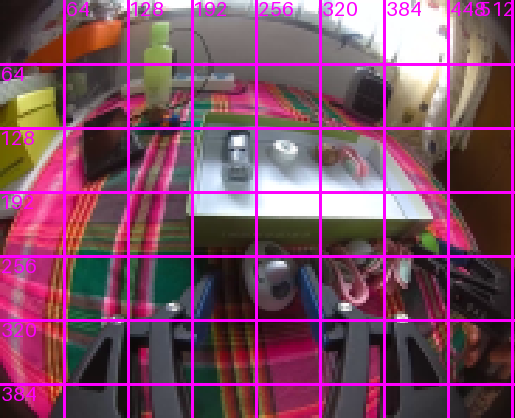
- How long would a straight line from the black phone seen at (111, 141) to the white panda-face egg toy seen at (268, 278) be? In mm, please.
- 234 mm
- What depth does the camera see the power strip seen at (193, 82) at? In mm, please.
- 318 mm
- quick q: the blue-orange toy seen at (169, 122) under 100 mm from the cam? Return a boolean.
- false
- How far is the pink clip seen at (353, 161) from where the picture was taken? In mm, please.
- 215 mm
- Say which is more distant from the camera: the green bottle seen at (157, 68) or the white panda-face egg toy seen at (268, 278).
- the green bottle
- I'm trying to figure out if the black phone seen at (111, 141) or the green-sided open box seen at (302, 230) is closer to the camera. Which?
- the green-sided open box
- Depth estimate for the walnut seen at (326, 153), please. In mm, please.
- 205 mm
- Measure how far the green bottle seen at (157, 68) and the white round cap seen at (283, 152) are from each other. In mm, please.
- 251 mm
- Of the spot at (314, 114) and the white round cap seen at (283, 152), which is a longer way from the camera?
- the spot at (314, 114)
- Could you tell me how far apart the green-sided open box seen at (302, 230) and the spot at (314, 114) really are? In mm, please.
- 303 mm
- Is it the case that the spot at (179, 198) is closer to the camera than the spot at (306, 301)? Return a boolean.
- false
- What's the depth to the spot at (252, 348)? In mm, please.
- 101 mm
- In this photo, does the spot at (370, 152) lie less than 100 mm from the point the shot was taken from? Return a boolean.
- false
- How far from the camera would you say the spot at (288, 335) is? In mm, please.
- 109 mm
